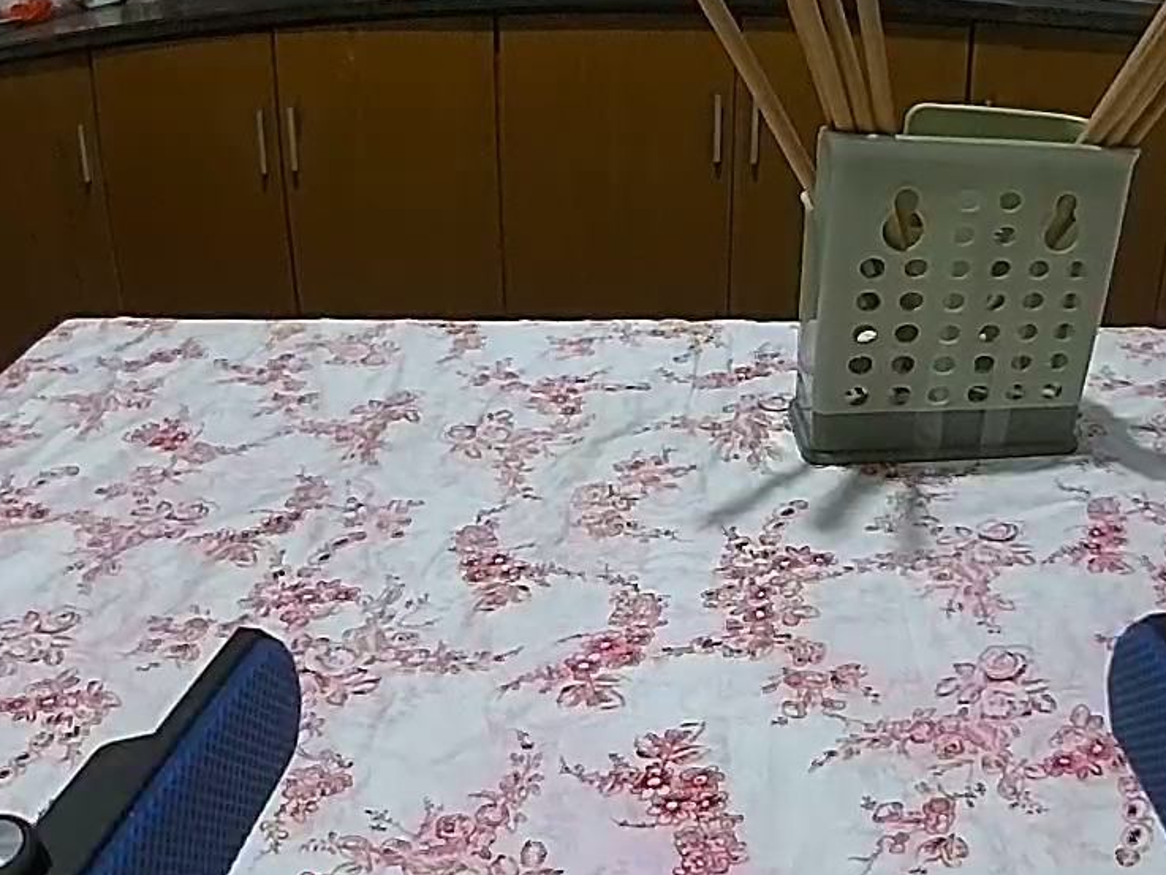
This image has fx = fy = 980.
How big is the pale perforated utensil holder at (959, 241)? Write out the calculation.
True size ≈ 15.6 cm
Opposite edges: (949, 458), (976, 108)
Apparent size = √((976 - 949)² + (458 - 108)²) = 351 px
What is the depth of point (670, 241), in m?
1.607
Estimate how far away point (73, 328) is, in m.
0.524
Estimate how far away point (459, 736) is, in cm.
26.4
